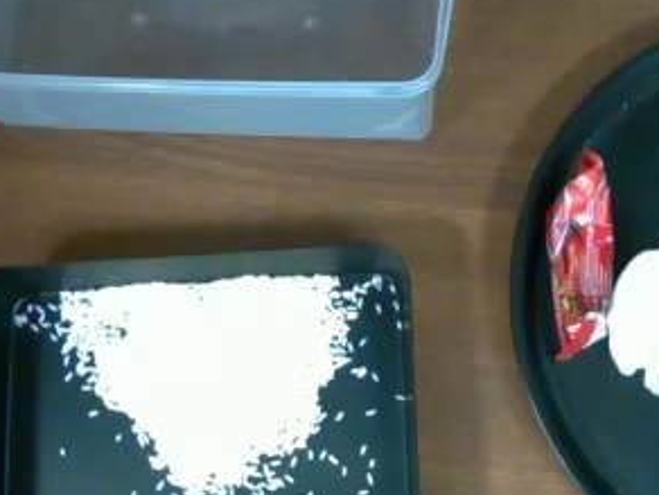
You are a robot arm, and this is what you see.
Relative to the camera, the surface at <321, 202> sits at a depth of 477mm.
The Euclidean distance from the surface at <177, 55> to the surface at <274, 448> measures 268mm.
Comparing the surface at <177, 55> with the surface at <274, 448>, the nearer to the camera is the surface at <274, 448>.
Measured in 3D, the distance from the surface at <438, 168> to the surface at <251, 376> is 174mm.
